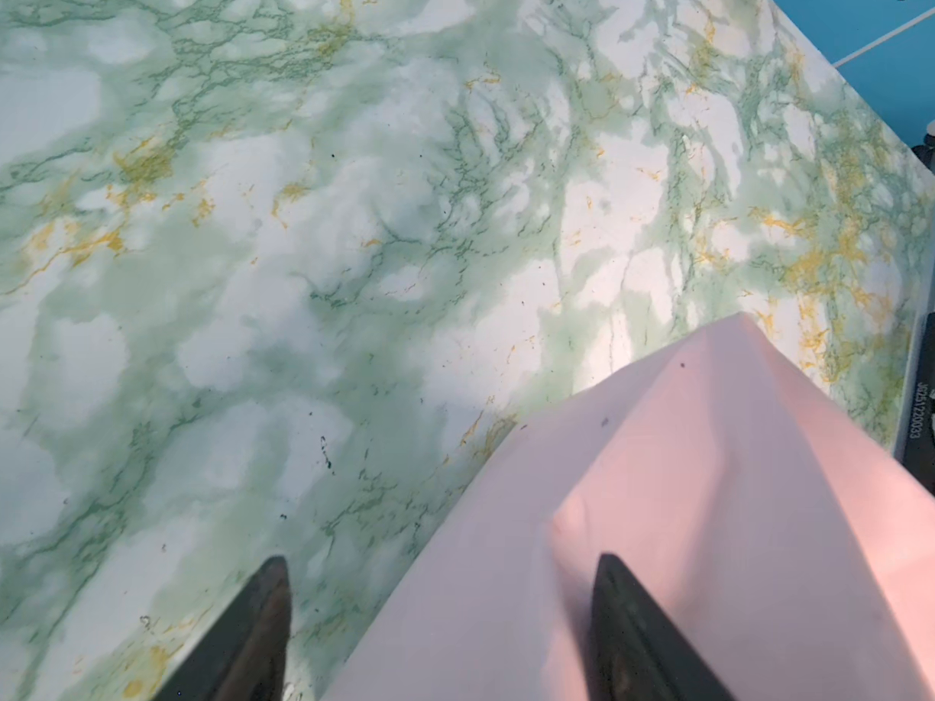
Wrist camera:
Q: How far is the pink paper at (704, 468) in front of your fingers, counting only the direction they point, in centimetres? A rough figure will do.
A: 2 cm
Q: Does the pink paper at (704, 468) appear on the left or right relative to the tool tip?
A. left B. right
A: B
